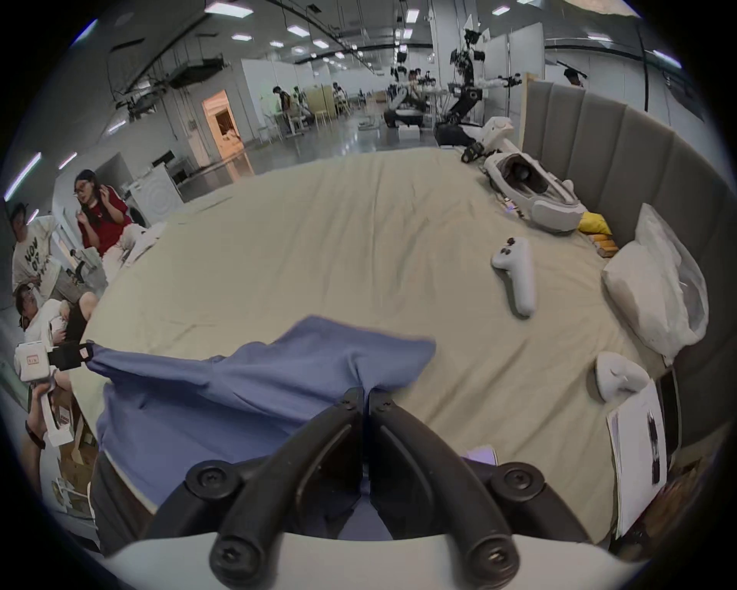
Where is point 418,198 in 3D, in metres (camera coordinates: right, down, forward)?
(0.111, -0.213, 0.443)

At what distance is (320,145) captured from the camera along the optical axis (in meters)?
3.047

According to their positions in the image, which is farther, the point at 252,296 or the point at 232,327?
the point at 252,296

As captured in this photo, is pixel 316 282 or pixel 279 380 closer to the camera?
pixel 279 380

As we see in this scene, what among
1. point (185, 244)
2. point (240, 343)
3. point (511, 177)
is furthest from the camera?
point (185, 244)

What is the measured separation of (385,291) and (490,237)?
8.71 inches

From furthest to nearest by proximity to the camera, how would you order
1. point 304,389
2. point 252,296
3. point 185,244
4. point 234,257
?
1. point 185,244
2. point 234,257
3. point 252,296
4. point 304,389

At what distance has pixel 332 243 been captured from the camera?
0.379m

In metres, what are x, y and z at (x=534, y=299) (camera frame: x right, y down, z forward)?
(0.221, 0.006, 0.237)

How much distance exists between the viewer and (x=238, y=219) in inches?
20.57

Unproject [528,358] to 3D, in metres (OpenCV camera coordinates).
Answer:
(0.190, 0.076, 0.208)

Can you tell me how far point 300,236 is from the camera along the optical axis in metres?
0.410

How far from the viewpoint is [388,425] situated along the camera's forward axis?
7.5 centimetres

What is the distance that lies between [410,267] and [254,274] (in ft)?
0.892

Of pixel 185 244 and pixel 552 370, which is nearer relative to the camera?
pixel 552 370

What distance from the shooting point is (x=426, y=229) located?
1.217 ft

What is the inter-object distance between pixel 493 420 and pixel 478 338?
97mm

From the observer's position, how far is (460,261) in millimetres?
315

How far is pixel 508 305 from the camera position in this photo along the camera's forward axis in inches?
10.09

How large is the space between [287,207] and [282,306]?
328mm

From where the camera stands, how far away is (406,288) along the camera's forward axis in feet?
0.971

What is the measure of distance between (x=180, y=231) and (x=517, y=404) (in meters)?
1.049

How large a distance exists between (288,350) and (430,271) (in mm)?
220
